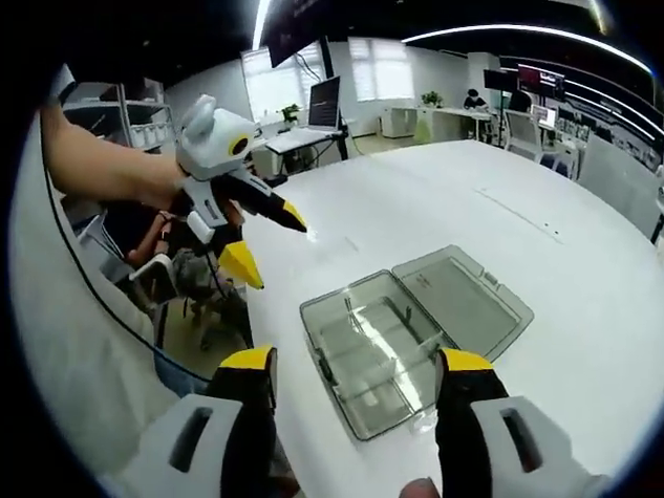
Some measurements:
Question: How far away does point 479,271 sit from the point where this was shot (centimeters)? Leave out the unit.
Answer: 25.0

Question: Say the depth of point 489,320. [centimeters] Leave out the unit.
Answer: 20.2

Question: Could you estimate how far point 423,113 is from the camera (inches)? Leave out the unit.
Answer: 123.9

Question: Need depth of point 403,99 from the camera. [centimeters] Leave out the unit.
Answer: 399.1

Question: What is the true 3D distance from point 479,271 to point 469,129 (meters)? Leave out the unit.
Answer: 4.438

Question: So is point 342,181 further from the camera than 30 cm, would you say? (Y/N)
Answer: Y

